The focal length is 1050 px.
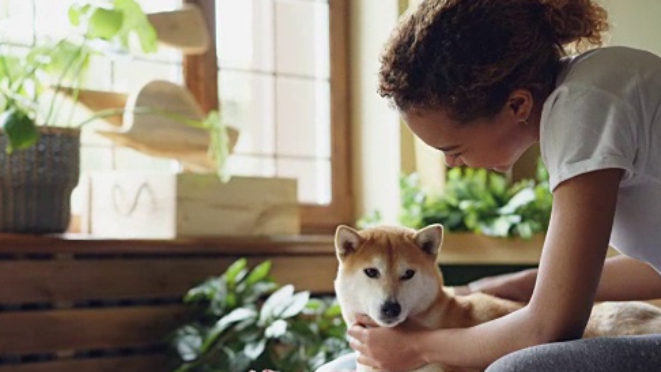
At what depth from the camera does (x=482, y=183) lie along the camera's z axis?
11.4 ft

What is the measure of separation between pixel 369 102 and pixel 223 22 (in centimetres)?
63

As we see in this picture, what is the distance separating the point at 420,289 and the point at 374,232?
16 centimetres

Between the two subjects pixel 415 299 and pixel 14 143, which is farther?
pixel 14 143

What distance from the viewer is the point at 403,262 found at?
6.88 ft

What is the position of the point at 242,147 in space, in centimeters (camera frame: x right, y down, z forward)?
(-31, -13, 367)

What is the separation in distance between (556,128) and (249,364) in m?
1.66

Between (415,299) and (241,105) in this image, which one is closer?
(415,299)

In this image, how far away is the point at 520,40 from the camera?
4.87 ft

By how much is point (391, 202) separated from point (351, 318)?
1655 millimetres

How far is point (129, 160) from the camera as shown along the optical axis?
3.36m

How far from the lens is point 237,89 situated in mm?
3659

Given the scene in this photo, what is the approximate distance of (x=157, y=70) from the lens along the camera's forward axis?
3445 millimetres

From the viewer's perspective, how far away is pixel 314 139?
392cm

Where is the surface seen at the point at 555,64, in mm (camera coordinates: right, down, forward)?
(326, -175, 1520)

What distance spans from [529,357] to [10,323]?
6.00 feet

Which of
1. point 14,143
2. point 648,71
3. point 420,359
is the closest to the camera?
point 648,71

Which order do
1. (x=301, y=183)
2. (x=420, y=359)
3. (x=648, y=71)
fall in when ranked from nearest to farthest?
1. (x=648, y=71)
2. (x=420, y=359)
3. (x=301, y=183)

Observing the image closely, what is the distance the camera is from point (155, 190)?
3.11 metres

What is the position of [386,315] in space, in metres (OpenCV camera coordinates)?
(0.11, 0.25, 2.02)

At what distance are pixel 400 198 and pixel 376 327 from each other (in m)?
1.86

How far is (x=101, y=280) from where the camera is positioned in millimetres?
2967

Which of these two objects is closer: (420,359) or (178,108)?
(420,359)
